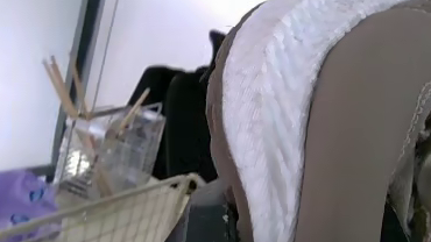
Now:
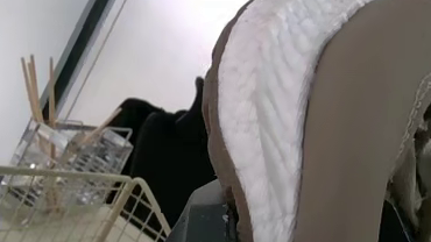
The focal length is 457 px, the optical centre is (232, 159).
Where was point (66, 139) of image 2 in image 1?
[103, 127]
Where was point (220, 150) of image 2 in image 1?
on the gripper
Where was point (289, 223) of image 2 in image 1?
moved
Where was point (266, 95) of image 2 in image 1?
moved
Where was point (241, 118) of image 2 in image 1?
moved
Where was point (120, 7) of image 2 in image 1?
out of view
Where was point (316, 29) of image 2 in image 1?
moved
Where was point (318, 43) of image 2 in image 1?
moved
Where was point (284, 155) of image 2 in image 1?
moved
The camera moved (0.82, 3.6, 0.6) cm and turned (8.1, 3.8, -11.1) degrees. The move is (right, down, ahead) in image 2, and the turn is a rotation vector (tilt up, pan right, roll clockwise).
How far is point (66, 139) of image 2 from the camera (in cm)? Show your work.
In image 1: (103, 127)
Lens distortion: small
With the camera's turn undone = (103, 127) rotated by (-8.1, -3.8, 11.1) degrees = (73, 164)
Disparity in y = 164 − 139 = 25 px
Pixels from centre = 164 − 159 = 5 px
Depth = (focal length × move down − pixels from centre × move ahead) ÷ disparity = (457 × 3.6 − 5 × 0.6) ÷ 25 = (1645.2 − 3) ÷ 25 = 1642.2 ÷ 25 = 65.7 cm
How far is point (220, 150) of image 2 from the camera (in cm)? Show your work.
In image 1: it moves with the camera, so can't triangulate
Depth ≈ 7.1 cm
